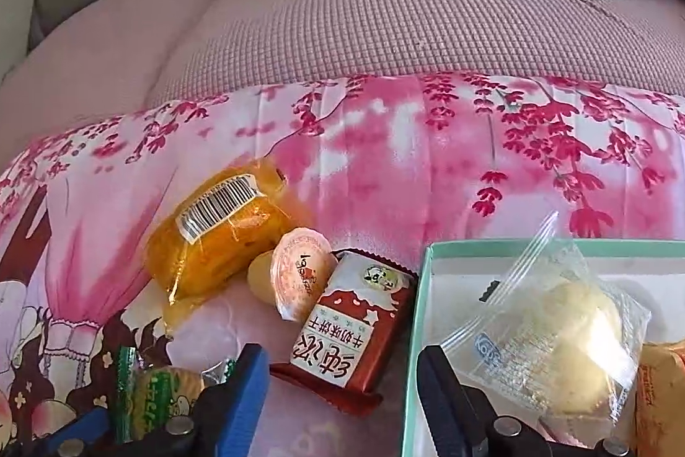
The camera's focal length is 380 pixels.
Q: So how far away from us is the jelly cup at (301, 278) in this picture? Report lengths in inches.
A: 7.3in
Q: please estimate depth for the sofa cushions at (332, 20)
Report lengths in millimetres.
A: 321mm
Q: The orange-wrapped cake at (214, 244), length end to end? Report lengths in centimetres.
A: 9.1cm
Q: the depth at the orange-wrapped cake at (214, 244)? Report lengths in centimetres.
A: 19.2cm
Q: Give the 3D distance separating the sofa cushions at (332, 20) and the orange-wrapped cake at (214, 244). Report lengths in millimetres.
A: 262mm
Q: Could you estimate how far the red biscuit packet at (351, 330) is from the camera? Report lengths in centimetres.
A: 16.9cm
